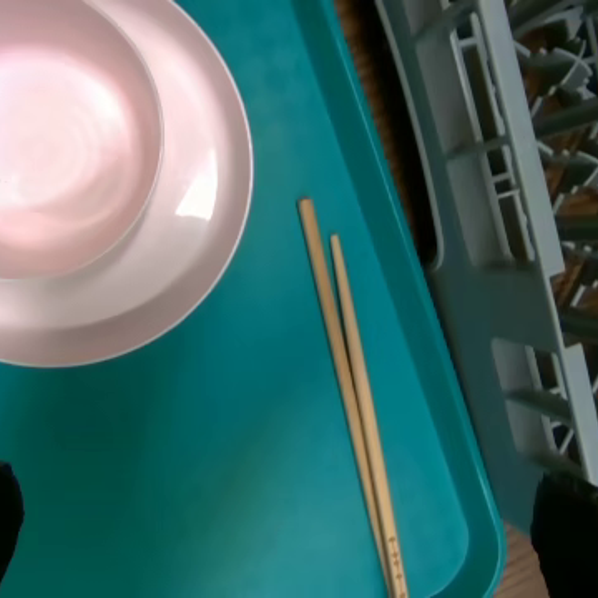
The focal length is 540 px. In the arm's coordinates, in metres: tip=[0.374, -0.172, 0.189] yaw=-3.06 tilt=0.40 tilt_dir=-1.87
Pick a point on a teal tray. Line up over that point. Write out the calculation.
Teal tray: pixel (175, 447)
Where the gripper would land: (220, 333)
Error right in the picture ≈ -0.024 m
Error up in the picture ≈ -0.061 m
Picture right, in the arm's axes = (cos(yaw), sin(yaw)) = (cos(-3.06), sin(-3.06)) = (-0.997, -0.082)
Picture up, in the arm's axes = (-sin(yaw), cos(yaw)) = (0.082, -0.997)
Move = error right × picture right + error up × picture up = -0.024 × (-0.997, -0.082) + (-0.061) × (0.082, -0.997) = (0.019, 0.063) m
Goal = tip + move = (0.374, -0.172) + (0.019, 0.063) = (0.393, -0.109) m
Length of the move = √(0.019² + 0.063²) = 0.066 m
Already lined up (within 0.02 m)? 0.066 ≥ 0.02, so no
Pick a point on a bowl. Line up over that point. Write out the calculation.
Bowl: pixel (5, 117)
Where the gripper would land: (220, 333)
Error right in the picture ≈ -0.101 m
Error up in the picture ≈ 0.105 m
Picture right, in the arm's axes = (cos(yaw), sin(yaw)) = (cos(-3.06), sin(-3.06)) = (-0.997, -0.082)
Picture up, in the arm's axes = (-sin(yaw), cos(yaw)) = (0.082, -0.997)
Move = error right × picture right + error up × picture up = -0.101 × (-0.997, -0.082) + 0.105 × (0.082, -0.997) = (0.109, -0.096) m
Goal = tip + move = (0.374, -0.172) + (0.109, -0.096) = (0.483, -0.268) m
Length of the move = √(0.109² + (-0.096)²) = 0.145 m
Already lined up (within 0.02 m)? 0.145 ≥ 0.02, so no
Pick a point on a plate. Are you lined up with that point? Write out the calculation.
Plate: pixel (68, 321)
Where the gripper would land: (220, 333)
Error right in the picture ≈ -0.075 m
Error up in the picture ≈ 0.007 m
Picture right, in the arm's axes = (cos(yaw), sin(yaw)) = (cos(-3.06), sin(-3.06)) = (-0.997, -0.082)
Picture up, in the arm's axes = (-sin(yaw), cos(yaw)) = (0.082, -0.997)
Move = error right × picture right + error up × picture up = -0.075 × (-0.997, -0.082) + 0.007 × (0.082, -0.997) = (0.075, -0.001) m
Goal = tip + move = (0.374, -0.172) + (0.075, -0.001) = (0.449, -0.173) m
Length of the move = √(0.075² + (-0.001)²) = 0.075 m
Lined up (within 0.02 m)? 0.075 ≥ 0.02, so no
